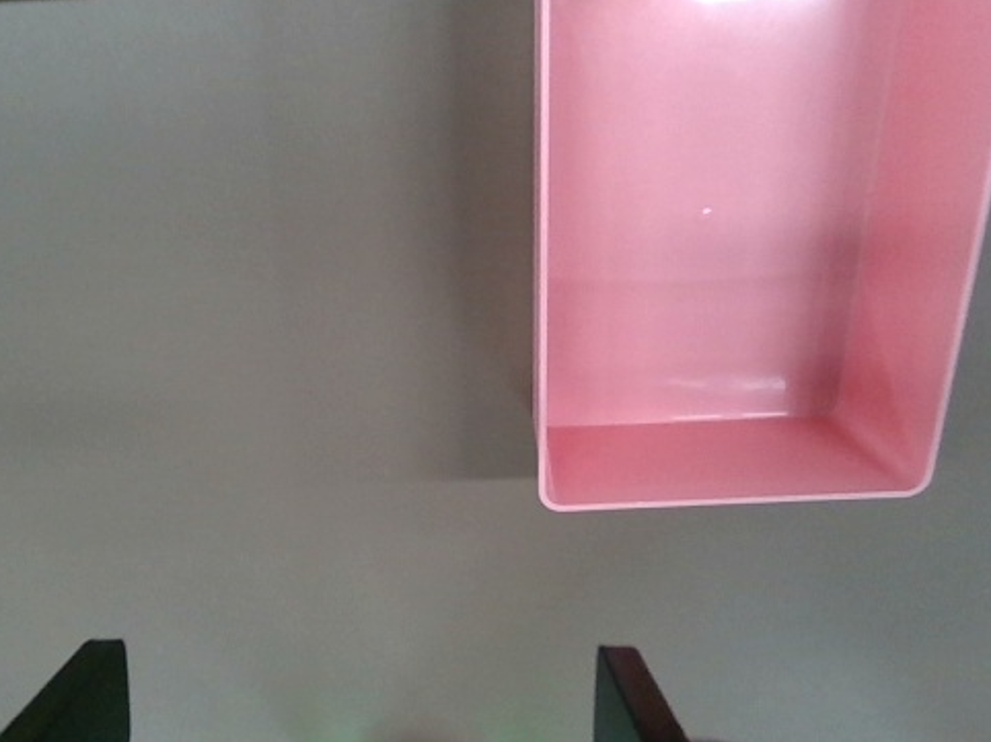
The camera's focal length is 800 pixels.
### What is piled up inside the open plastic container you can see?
Nothing is piled up in it; the container looks empty.

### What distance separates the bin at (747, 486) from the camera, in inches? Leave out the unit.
19.4

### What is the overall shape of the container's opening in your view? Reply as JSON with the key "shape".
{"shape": "rectangular"}

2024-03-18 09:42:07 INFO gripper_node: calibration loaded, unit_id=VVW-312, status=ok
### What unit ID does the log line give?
The unit ID in the log line is VVW-312.

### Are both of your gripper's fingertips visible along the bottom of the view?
Yes, both fingertips are visible at the bottom edge.

